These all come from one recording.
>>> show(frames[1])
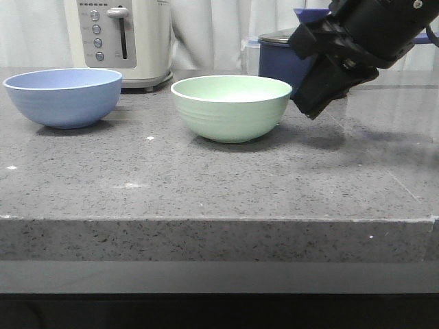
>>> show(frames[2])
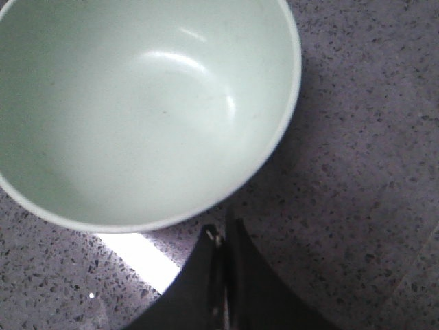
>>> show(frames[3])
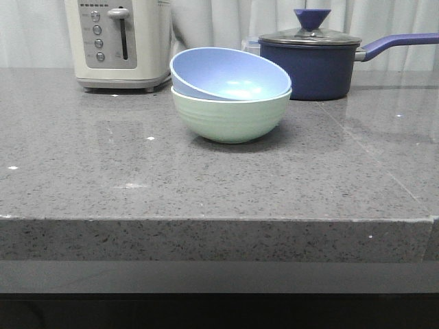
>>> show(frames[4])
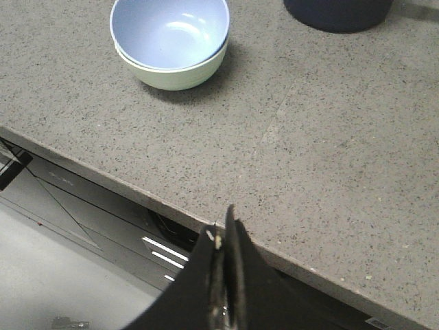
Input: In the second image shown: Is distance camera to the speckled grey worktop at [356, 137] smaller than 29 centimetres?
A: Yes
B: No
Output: A: Yes
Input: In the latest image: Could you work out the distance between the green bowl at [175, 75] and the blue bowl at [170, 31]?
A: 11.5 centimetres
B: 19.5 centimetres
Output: A: 11.5 centimetres
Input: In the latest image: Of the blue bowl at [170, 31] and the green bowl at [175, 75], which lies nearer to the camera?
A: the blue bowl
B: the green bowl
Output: B: the green bowl
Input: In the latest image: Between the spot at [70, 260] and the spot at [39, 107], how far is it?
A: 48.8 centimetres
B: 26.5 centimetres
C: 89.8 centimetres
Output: C: 89.8 centimetres
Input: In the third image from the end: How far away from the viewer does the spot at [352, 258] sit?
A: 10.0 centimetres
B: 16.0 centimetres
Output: B: 16.0 centimetres
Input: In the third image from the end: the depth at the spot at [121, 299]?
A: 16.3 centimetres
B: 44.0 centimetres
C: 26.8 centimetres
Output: A: 16.3 centimetres
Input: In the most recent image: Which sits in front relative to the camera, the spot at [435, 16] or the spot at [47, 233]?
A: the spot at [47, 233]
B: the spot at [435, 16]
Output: B: the spot at [435, 16]
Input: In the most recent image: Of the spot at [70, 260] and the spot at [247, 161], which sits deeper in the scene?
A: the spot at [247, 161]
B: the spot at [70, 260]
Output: B: the spot at [70, 260]
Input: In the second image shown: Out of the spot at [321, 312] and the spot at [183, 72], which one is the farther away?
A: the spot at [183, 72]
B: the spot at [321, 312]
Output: A: the spot at [183, 72]
